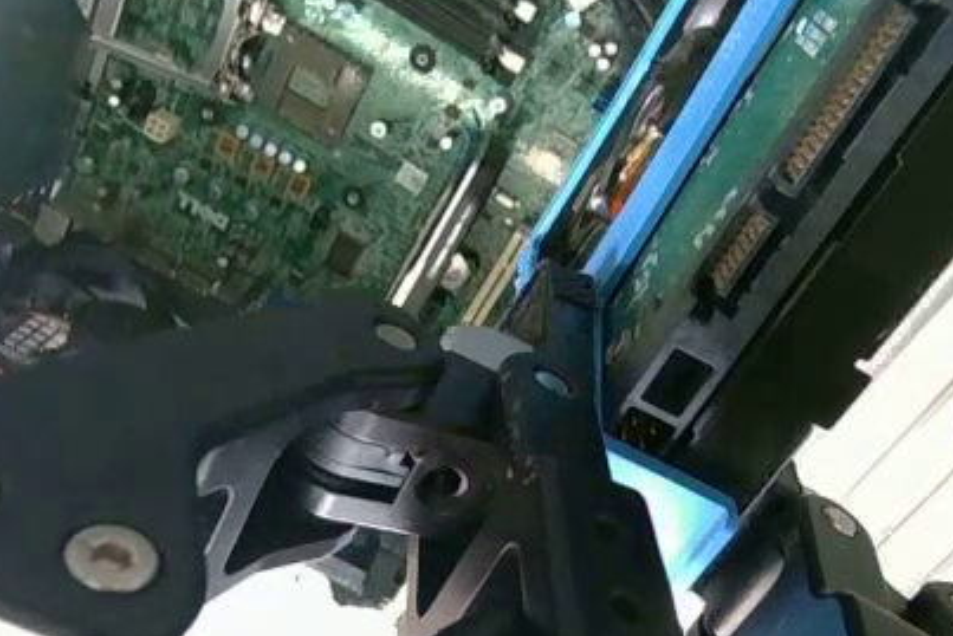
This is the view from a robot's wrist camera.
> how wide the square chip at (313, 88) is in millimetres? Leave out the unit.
43
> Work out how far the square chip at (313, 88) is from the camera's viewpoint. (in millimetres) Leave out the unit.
422
